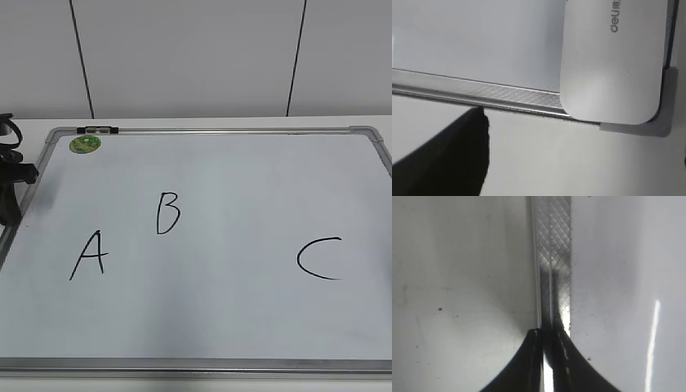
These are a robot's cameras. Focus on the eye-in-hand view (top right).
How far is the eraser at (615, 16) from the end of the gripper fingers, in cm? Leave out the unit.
12
